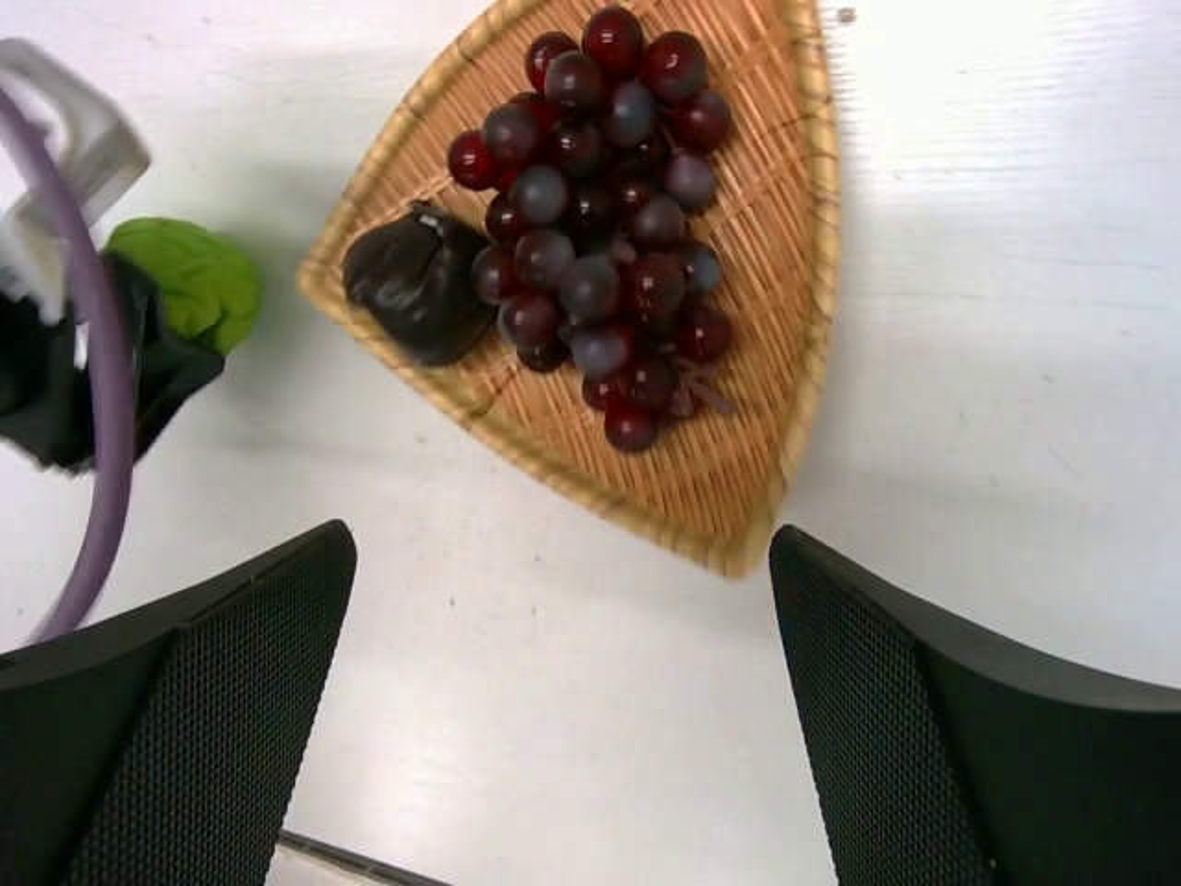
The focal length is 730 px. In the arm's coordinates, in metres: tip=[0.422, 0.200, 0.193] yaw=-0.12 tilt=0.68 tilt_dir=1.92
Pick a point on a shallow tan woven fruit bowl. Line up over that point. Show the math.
Shallow tan woven fruit bowl: pixel (703, 493)
Spot straight below the gripper: (687, 412)
Offset right in the picture ≈ 0.004 m
Offset up in the picture ≈ -0.036 m
Picture right, in the arm's axes = (cos(yaw), sin(yaw)) = (cos(-0.12), sin(-0.12)) = (0.993, -0.120)
Picture up, in the arm's axes = (-sin(yaw), cos(yaw)) = (0.120, 0.993)
Move = offset right · picture right + offset up · picture up = 0.004 · (0.993, -0.120) + (-0.036) · (0.120, 0.993) = (0.000, -0.036) m
Target = tip + move = (0.422, 0.200) + (0.000, -0.036) = (0.422, 0.164) m
Distance to move = √(0.000² + (-0.036)²) = 0.036 m
Lined up already (within 0.02 m)? 0.036 ≥ 0.02, so no
